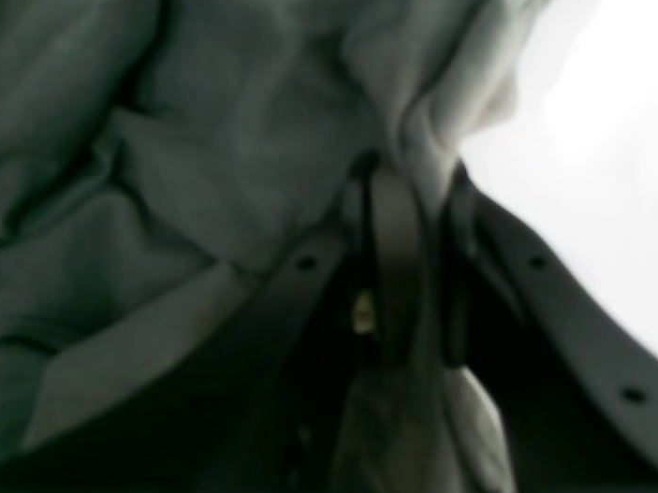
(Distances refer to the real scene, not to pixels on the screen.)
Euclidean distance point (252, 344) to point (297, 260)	0.8 in
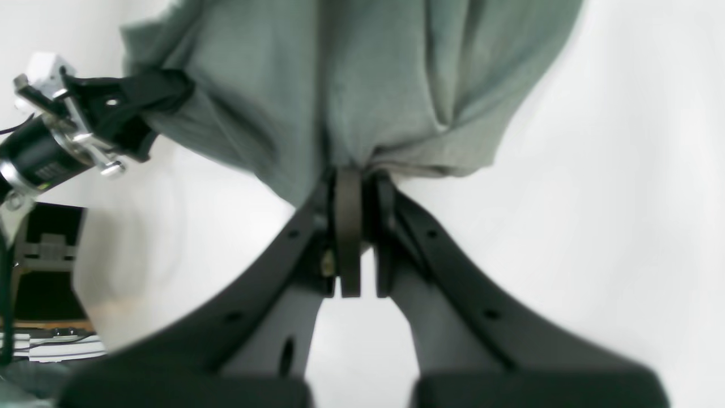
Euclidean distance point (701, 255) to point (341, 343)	6.9 in
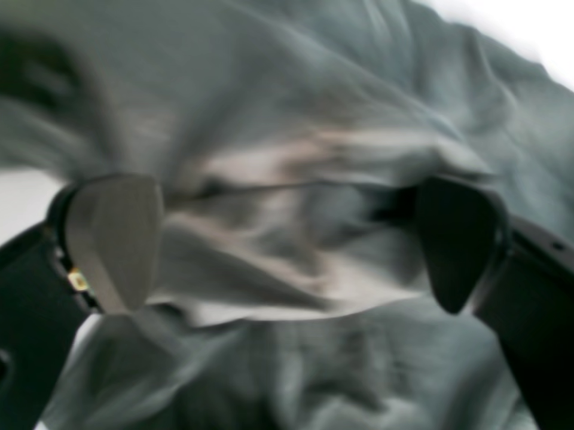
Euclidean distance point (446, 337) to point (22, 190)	9.3 in
